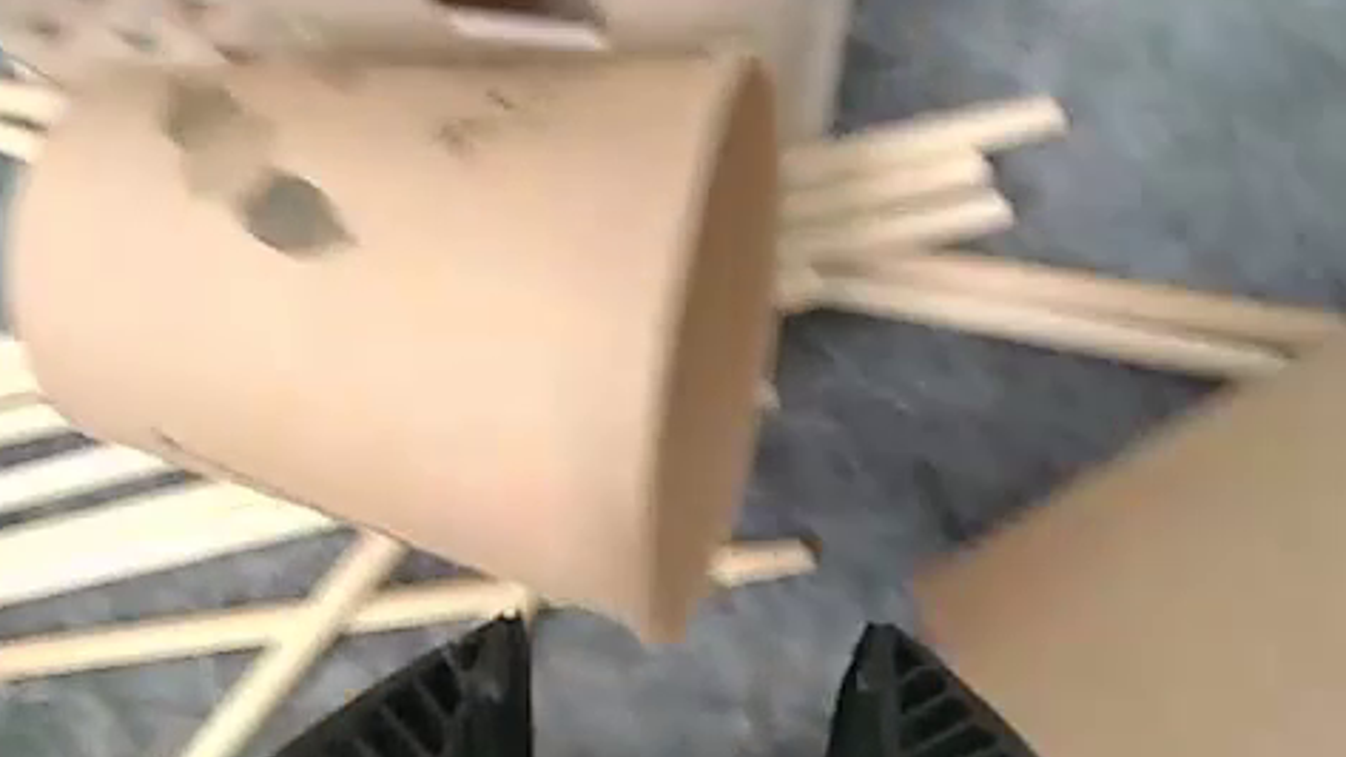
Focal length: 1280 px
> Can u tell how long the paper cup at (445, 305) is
End to end, the paper cup at (445, 305) spans about 101 millimeters.
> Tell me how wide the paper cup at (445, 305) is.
A gripper closing on the paper cup at (445, 305) needs an opening of about 58 millimeters.
